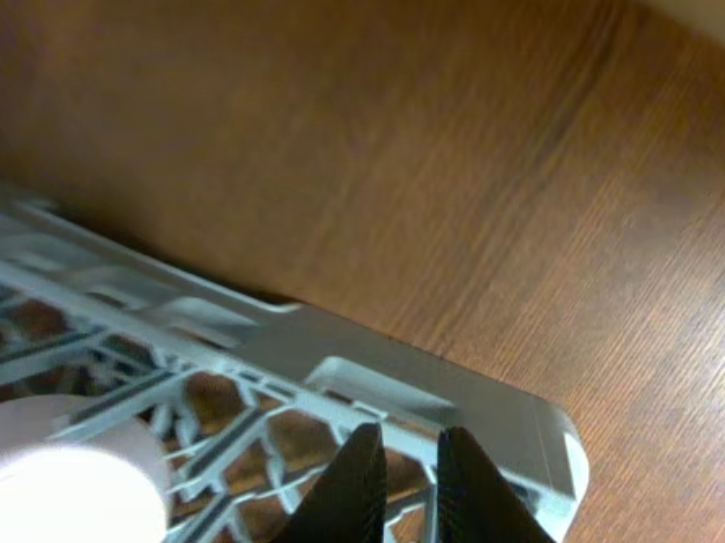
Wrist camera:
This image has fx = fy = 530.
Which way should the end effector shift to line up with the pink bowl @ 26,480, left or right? left
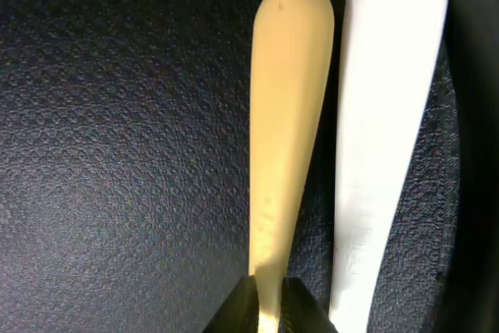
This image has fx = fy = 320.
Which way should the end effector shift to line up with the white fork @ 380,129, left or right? right
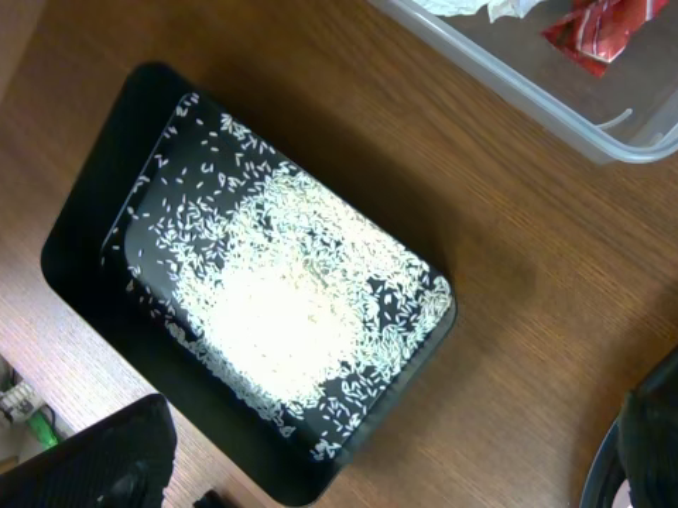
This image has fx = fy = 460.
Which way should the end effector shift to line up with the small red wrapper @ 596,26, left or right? right
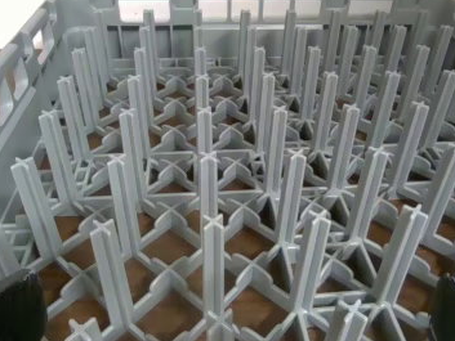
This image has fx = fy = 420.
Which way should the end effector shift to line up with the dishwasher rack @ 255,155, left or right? right
